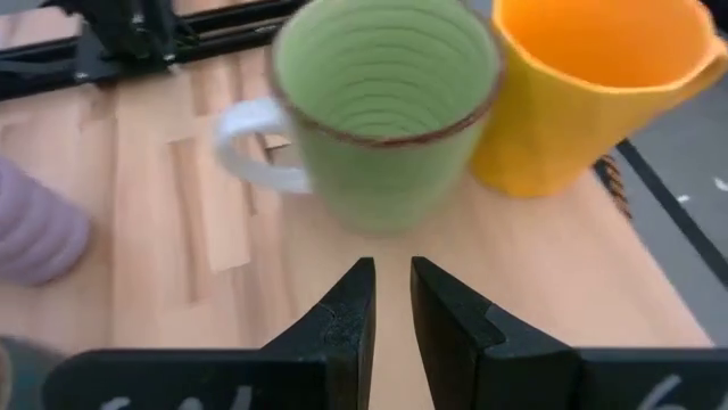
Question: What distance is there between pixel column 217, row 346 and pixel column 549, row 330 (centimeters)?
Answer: 27.0 cm

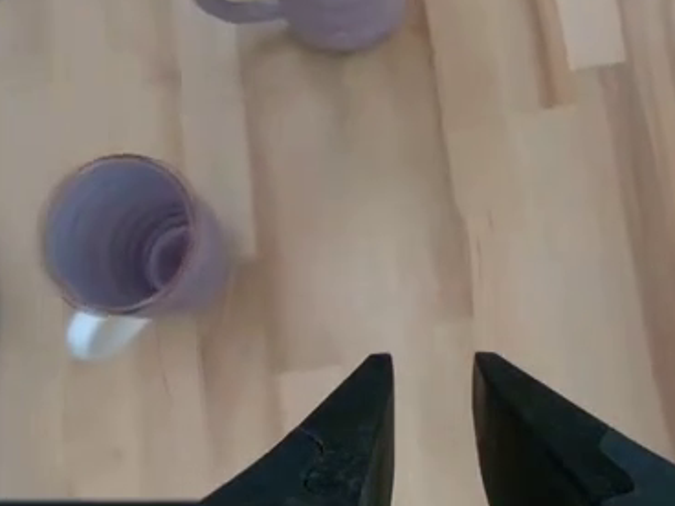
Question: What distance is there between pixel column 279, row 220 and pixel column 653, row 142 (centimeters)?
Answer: 26.3 cm

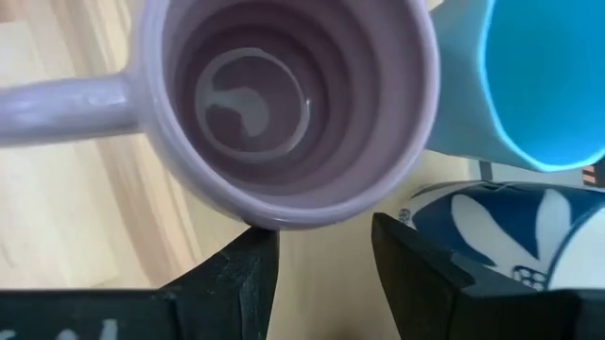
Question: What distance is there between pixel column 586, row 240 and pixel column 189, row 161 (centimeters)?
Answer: 13.7 cm

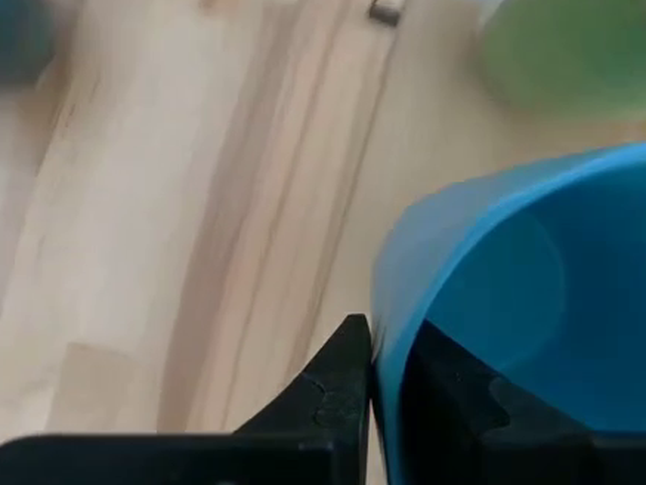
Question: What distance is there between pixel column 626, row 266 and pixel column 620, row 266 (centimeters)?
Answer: 0.2 cm

